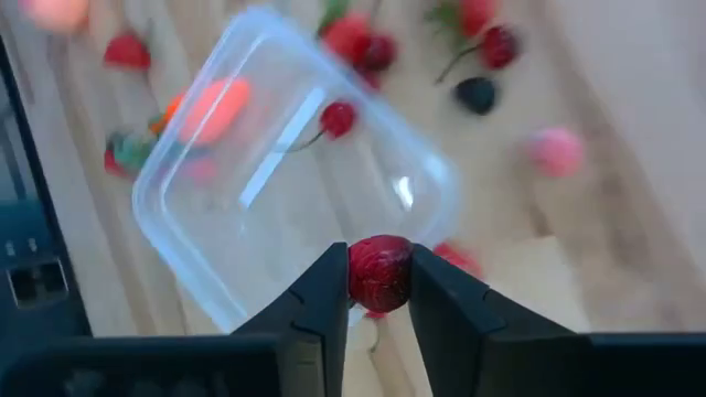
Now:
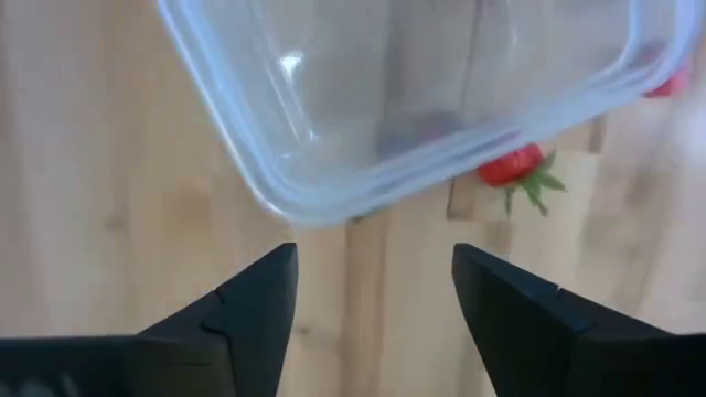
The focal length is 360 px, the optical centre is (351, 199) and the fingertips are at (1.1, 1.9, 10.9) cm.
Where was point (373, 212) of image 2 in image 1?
[378, 340]
